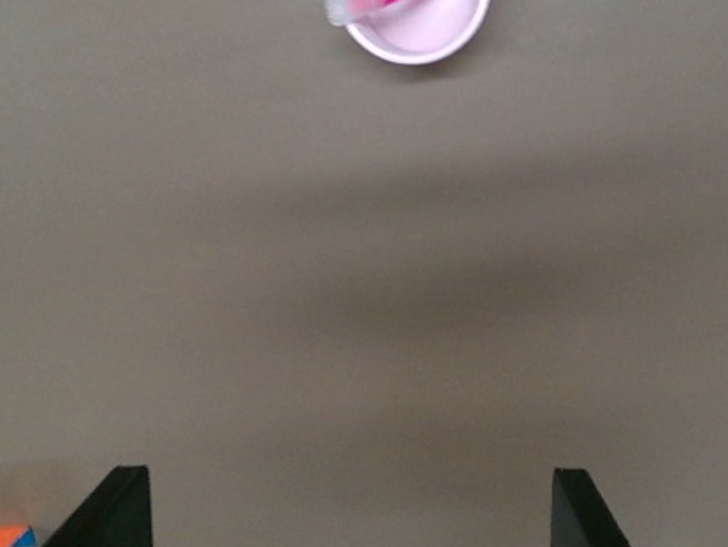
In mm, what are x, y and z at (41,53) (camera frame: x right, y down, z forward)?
(-239, -163, 503)

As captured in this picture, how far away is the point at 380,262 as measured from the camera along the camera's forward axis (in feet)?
1.723

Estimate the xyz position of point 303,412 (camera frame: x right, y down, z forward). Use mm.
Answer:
(-50, 114, 579)

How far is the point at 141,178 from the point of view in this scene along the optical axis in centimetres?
52.6

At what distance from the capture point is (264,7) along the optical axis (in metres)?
0.471

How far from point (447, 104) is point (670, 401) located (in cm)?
29.3

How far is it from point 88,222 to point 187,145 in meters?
0.105

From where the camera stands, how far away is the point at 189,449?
60.6cm

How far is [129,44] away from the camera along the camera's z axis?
0.493 m

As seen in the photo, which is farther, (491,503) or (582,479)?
(491,503)

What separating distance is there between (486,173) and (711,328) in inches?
8.27

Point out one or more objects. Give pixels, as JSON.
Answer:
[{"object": "pink cup", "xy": [445, 25]}]

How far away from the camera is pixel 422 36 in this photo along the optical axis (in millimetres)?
456

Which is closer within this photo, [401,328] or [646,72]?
[646,72]

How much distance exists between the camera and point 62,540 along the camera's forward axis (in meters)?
0.124

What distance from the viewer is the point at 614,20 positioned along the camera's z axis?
1.452 feet

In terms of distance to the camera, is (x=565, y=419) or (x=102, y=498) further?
(x=565, y=419)

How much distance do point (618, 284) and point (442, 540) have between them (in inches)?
10.79
